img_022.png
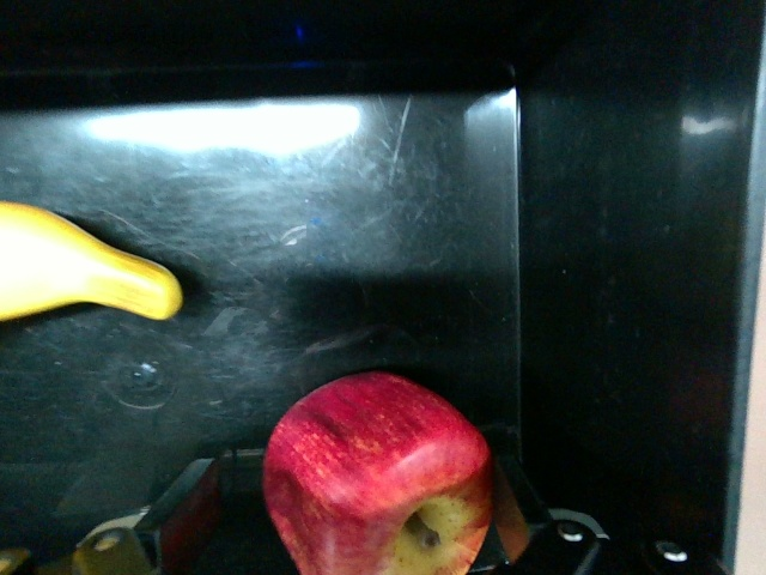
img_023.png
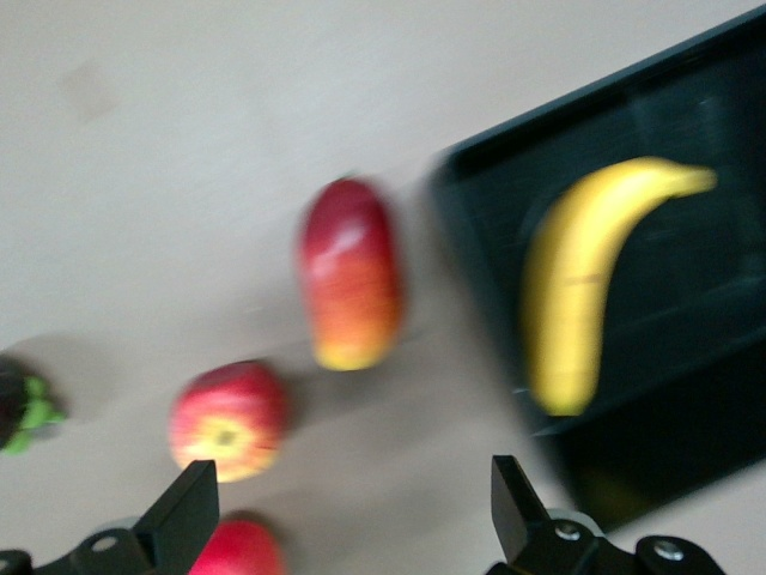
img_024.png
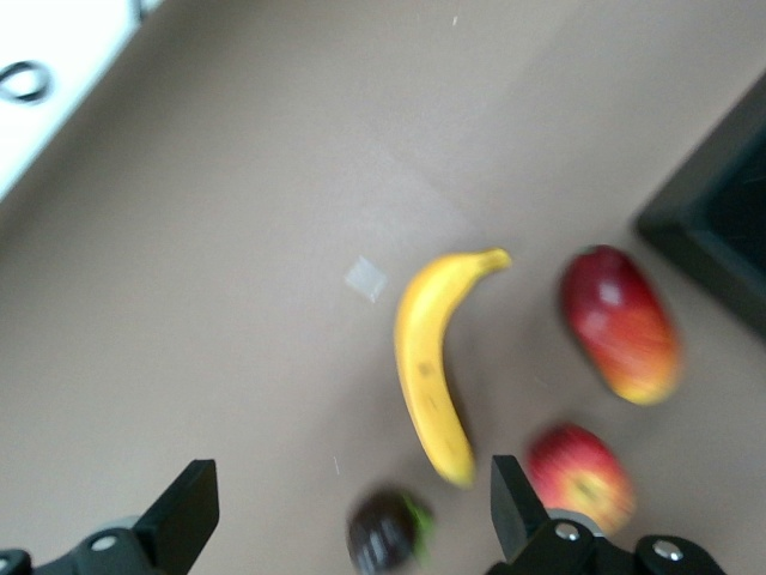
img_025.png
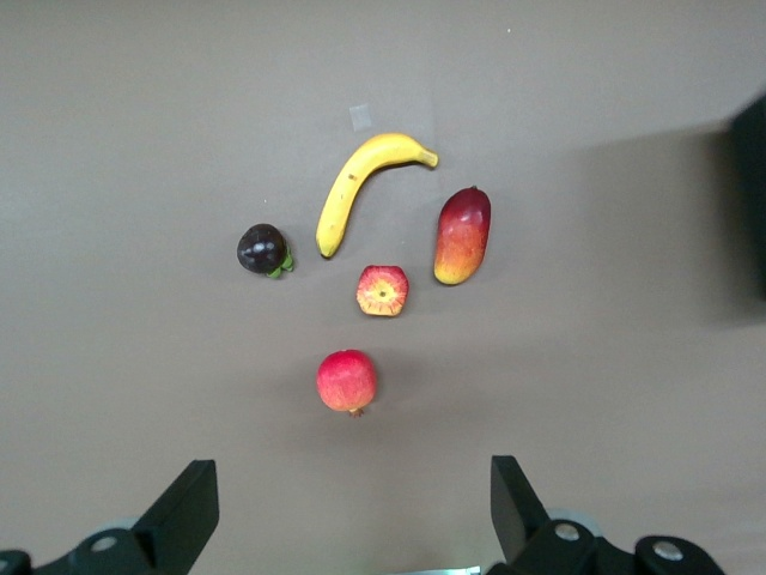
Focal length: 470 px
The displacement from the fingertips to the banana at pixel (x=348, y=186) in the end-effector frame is 4 cm left, 16 cm up and 42 cm forward.
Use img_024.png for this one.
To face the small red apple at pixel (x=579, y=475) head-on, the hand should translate 15 cm right and 8 cm down.
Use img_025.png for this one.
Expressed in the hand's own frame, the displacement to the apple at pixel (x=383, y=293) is 1 cm right, 3 cm up and 40 cm forward.
